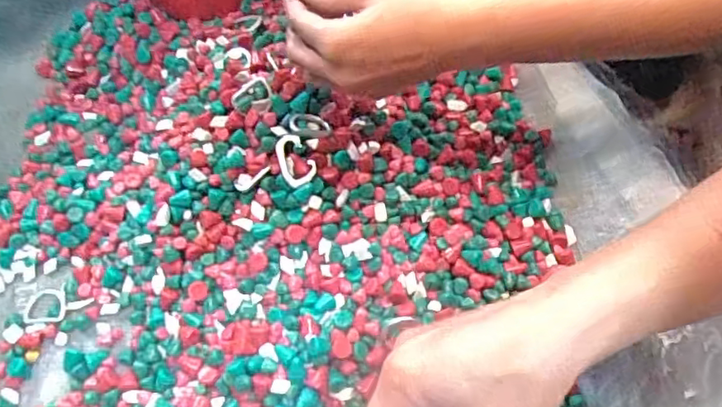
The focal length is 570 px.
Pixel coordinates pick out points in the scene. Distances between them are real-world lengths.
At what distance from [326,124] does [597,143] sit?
244 millimetres

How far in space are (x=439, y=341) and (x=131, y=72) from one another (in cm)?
42.6

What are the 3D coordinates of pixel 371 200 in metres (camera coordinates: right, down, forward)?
(0.008, -0.002, 0.442)

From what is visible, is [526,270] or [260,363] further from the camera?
[526,270]

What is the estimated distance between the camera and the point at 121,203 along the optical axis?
17.81 inches

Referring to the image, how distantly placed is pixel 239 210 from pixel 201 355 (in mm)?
111

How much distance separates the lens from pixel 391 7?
13.37 inches

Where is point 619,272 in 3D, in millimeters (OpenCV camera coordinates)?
(109, 29, 240)

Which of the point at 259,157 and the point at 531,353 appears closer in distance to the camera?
the point at 531,353

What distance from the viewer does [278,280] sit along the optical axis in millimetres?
436

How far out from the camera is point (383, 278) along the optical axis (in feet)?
1.43

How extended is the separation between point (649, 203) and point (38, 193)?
50.4 cm

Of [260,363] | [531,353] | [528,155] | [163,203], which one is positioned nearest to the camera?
[531,353]

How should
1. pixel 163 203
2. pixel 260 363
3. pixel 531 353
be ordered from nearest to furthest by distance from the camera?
1. pixel 531 353
2. pixel 260 363
3. pixel 163 203

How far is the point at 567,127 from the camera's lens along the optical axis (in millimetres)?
516

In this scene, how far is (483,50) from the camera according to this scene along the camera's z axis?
1.142 ft

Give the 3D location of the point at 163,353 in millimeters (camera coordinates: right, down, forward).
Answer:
(-143, 109, 415)

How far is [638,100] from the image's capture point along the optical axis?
0.62 meters

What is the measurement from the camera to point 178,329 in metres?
0.42

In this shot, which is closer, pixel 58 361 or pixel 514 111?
pixel 58 361

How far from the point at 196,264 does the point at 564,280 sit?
0.28 m

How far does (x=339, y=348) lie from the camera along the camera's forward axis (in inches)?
15.63

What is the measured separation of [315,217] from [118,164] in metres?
0.18
